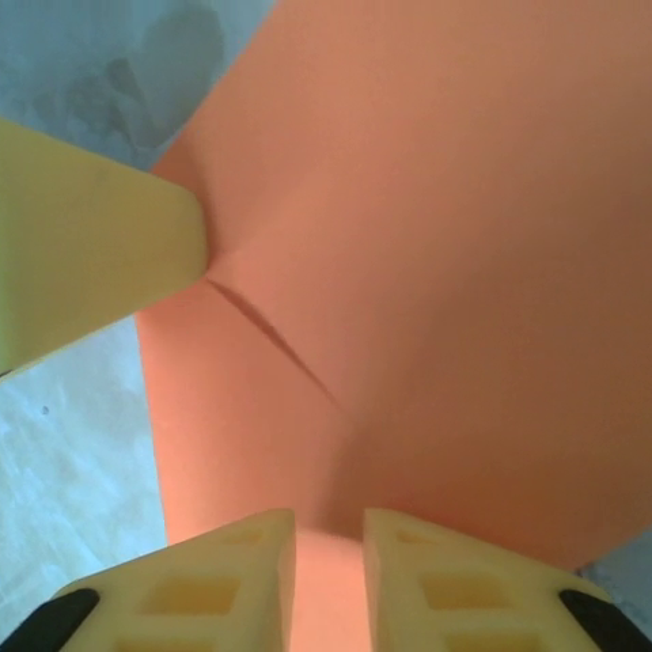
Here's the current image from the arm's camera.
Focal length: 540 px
Q1. Per the end effector's camera, does it need to go up or down to point at the orange sheet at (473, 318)?
A1. up

Q2. How far ahead of your fingertips is the orange sheet, counting only the way the gripper faces?
A2. roughly 10 millimetres

Q3. Should the TCP slide left or right to align with the orange sheet?
A3. right

